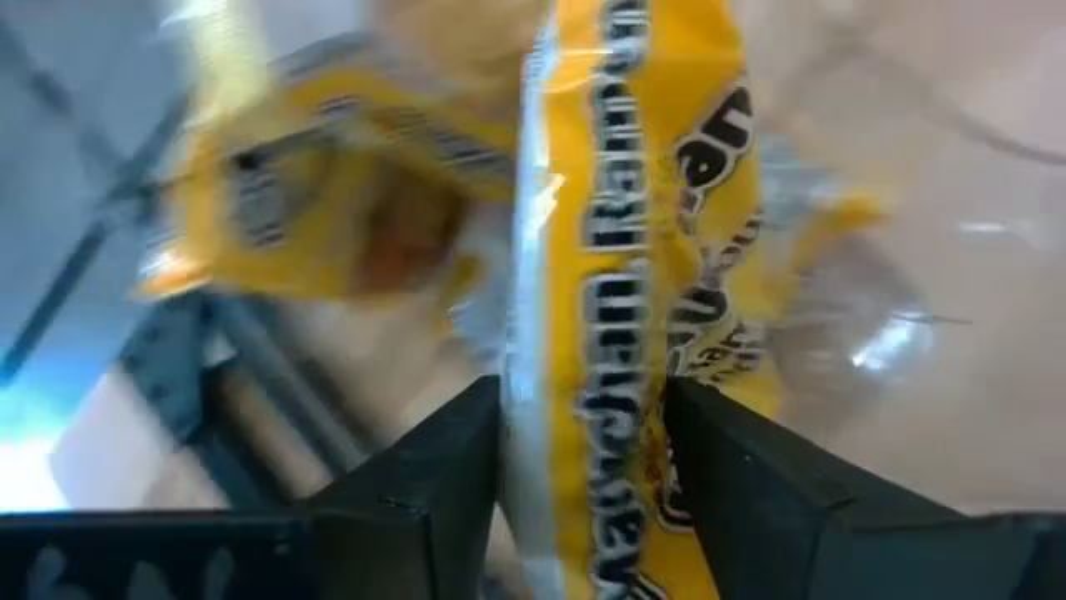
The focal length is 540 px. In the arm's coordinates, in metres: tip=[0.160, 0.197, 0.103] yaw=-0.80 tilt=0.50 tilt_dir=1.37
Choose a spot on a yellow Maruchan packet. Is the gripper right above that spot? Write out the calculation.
Yellow Maruchan packet: pixel (627, 215)
Where the gripper would land: (587, 399)
Error right in the picture ~ 0.011 m
Error up in the picture ~ 0.031 m
Picture right, in the arm's axes = (cos(yaw), sin(yaw)) = (cos(-0.80), sin(-0.80)) = (0.697, -0.717)
Picture up, in the arm's axes = (-sin(yaw), cos(yaw)) = (0.717, 0.697)
Move = error right * picture right + error up * picture up = 0.011 * (0.697, -0.717) + 0.031 * (0.717, 0.697) = (0.030, 0.014) m
Goal = tip + move = (0.160, 0.197) + (0.030, 0.014) = (0.190, 0.211) m
Length of the move = sqrt(0.030**2 + 0.014**2) = 0.033 m
Lined up (within 0.02 m)? 0.033 >= 0.02, so no
